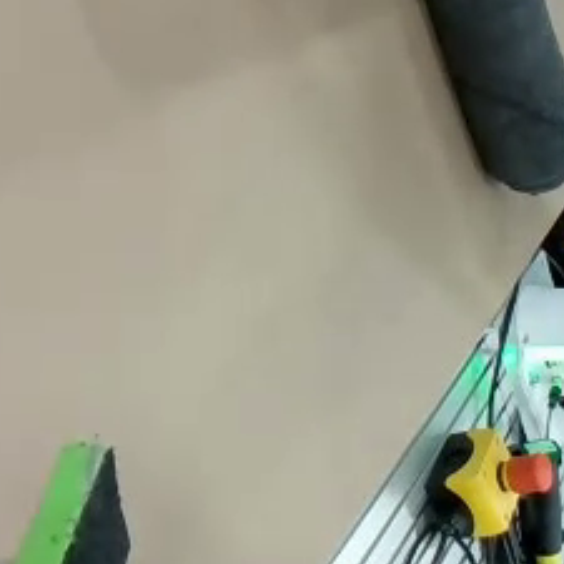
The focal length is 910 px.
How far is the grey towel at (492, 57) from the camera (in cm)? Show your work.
Real span ≈ 8.4 cm
Opposite edges: (446, 73), (555, 36)
Span in the image = √((555 − 446)² + (73 − 36)²) = 115 px
Depth = focal length × real span / span in the image = 910 × 8.4 / 115 = 66.5 cm
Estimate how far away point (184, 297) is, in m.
0.363
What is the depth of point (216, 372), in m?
0.373
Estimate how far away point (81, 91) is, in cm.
33.2
